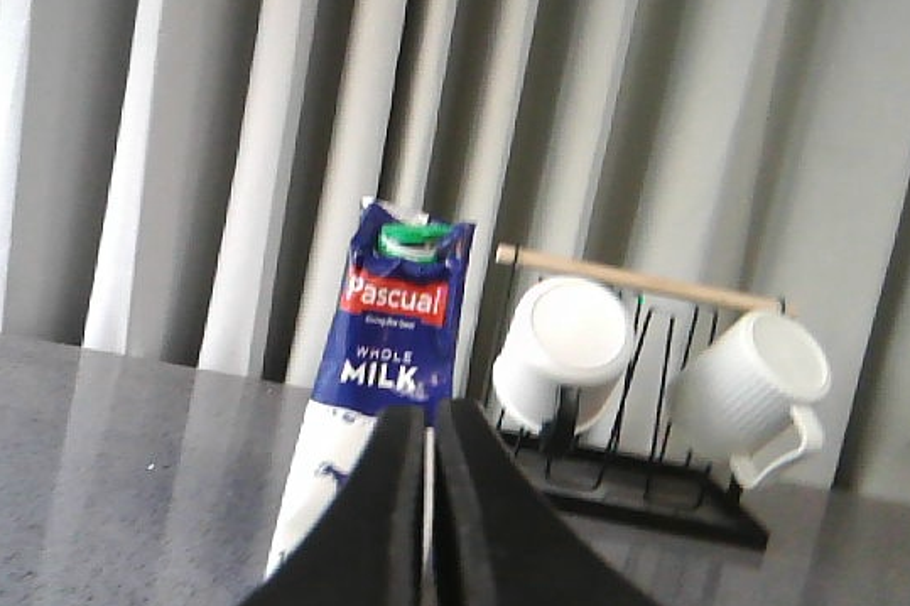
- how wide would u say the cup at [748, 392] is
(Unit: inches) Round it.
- 5 inches
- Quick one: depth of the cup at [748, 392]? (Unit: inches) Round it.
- 24 inches
